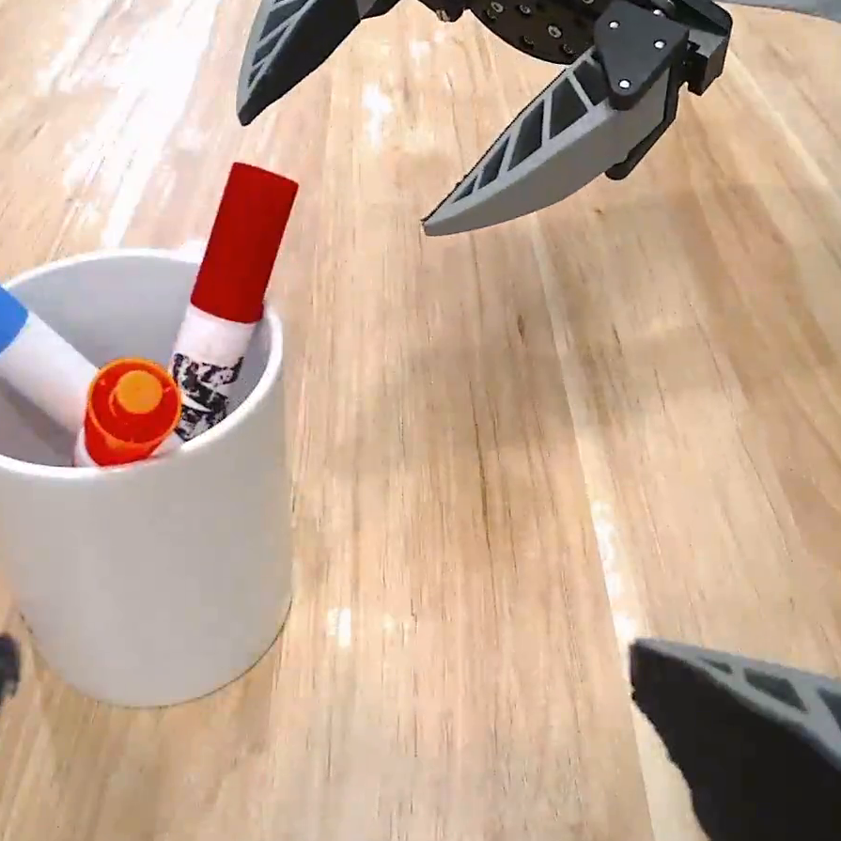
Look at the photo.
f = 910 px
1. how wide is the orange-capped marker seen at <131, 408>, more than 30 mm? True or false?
false
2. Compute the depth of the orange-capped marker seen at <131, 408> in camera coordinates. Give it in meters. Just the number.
0.197
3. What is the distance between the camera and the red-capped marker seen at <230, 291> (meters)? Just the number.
0.198
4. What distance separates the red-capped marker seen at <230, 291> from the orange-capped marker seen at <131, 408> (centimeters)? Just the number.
3.3
